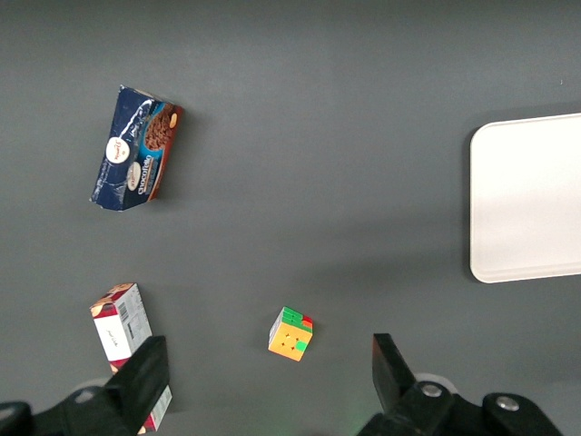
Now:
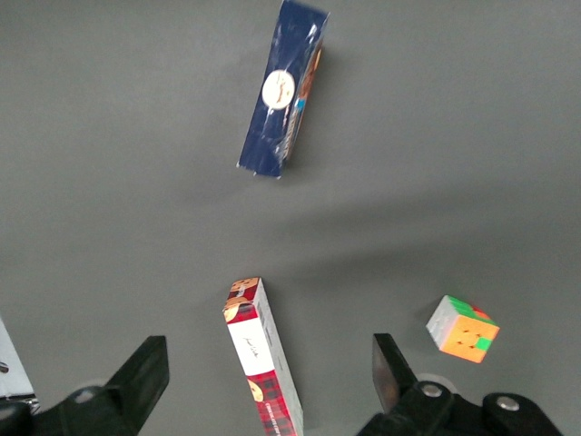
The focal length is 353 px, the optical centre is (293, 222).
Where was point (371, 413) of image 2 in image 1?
[229, 401]
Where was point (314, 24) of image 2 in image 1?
[140, 108]
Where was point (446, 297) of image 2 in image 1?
[283, 308]
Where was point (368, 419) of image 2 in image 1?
[226, 405]
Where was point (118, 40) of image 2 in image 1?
[21, 89]
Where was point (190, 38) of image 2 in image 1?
[79, 93]
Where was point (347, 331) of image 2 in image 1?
[207, 331]
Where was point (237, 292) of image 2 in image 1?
[109, 294]
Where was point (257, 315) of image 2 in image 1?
[117, 313]
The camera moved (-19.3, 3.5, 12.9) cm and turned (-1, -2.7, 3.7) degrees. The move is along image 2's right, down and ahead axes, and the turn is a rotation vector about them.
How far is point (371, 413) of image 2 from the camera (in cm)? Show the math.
Same point in image 1: (229, 401)
Lens distortion: small
With the camera's turn undone = (229, 401) rotated by (1, 2.7, -3.7) degrees = (258, 395)
Shift in x = 258 - 371 = -113 px
Pixels from centre = 258 - 293 = -35 px
Depth = (focal length × move right - pixels from centre × move ahead) / shift = (353 × (-19.3) - (-35) × 12.9) / (-113) = (-6812.9 - (-451.5)) / (-113) = -6361.4 / (-113) = 56.3 cm
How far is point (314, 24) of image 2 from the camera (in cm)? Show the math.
Same point in image 1: (140, 108)
Lens distortion: small
With the camera's turn undone = (140, 108) rotated by (1, 2.7, -3.7) degrees = (152, 113)
Shift in x = 152 - 314 = -162 px
Pixels from centre = 152 - 293 = -141 px
Depth = (focal length × move right - pixels from centre × move ahead) / shift = (353 × (-19.3) - (-141) × 12.9) / (-162) = (-6812.9 - (-1818.9)) / (-162) = -4994 / (-162) = 30.8 cm
